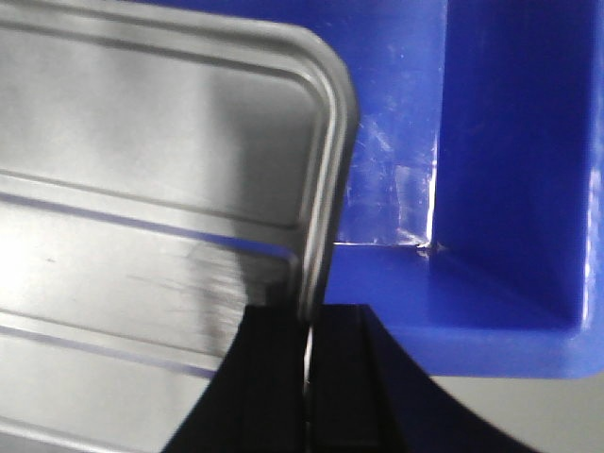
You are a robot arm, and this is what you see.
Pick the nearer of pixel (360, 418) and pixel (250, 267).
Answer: pixel (360, 418)
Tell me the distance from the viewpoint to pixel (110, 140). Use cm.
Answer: 11.6cm
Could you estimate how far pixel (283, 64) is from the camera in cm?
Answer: 10.4cm
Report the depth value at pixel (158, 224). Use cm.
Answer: 11.7cm
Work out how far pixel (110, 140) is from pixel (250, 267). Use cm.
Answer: 4.7cm
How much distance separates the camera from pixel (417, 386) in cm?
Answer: 7.4cm
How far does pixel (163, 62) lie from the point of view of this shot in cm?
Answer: 10.9cm
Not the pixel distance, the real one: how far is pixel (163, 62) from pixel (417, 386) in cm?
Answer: 8.8cm
